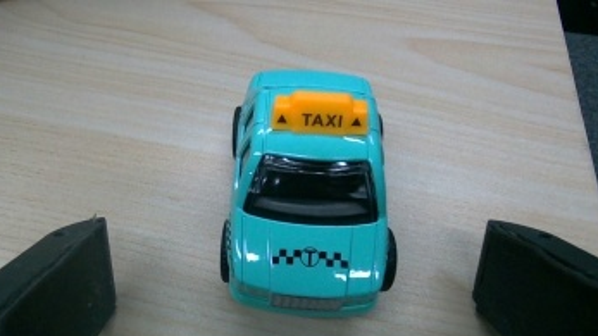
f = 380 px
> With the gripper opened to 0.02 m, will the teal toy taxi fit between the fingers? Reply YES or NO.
NO
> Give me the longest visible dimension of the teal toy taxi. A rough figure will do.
0.06 m
